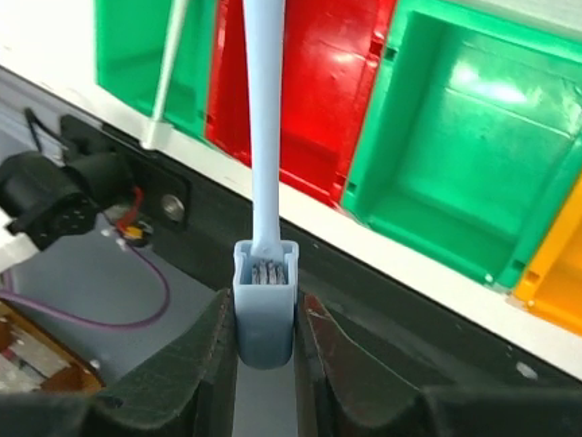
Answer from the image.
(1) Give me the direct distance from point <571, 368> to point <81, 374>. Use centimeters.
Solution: Around 71.0 centimeters.
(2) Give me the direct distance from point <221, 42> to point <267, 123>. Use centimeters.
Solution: Around 26.6 centimeters.
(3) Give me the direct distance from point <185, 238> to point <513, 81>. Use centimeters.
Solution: Around 37.7 centimeters.
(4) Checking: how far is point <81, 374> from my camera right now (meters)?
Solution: Around 0.833 meters.
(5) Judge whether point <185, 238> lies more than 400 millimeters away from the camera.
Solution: Yes.
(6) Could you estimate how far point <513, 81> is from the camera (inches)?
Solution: Around 13.6 inches.
